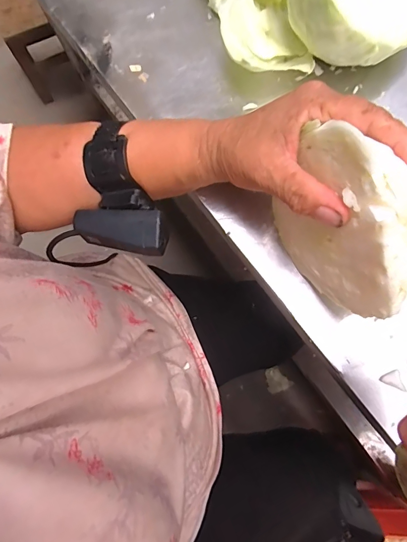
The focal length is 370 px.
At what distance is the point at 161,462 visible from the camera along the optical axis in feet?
1.057

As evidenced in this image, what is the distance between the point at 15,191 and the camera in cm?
28.8

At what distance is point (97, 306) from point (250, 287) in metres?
0.324

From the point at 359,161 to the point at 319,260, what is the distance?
83 millimetres

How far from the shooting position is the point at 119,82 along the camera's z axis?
348 millimetres

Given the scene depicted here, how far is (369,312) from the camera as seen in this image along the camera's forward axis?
0.221m

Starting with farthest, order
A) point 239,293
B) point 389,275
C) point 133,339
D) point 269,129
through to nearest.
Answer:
point 239,293, point 133,339, point 269,129, point 389,275

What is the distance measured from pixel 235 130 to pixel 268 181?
4.8 cm

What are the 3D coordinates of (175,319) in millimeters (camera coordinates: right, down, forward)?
(-36, 62, 492)

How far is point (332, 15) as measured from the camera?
0.267 m

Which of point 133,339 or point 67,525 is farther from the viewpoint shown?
point 133,339

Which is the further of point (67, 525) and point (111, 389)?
point (111, 389)

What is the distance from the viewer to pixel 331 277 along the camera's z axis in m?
0.245

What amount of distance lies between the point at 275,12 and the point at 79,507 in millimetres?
427

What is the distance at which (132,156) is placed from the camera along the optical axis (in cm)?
27.5

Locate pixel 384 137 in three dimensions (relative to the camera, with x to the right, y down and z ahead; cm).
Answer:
(10.1, -7.5, 19.7)

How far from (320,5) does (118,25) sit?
19.8cm

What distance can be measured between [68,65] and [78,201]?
1143 millimetres

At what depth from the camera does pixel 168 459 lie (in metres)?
0.331

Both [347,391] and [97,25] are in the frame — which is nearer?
[347,391]

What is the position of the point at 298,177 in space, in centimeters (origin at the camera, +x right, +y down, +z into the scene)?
(5.7, -5.6, 21.5)

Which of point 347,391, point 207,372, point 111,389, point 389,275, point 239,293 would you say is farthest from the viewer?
point 239,293

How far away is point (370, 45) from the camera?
0.932ft
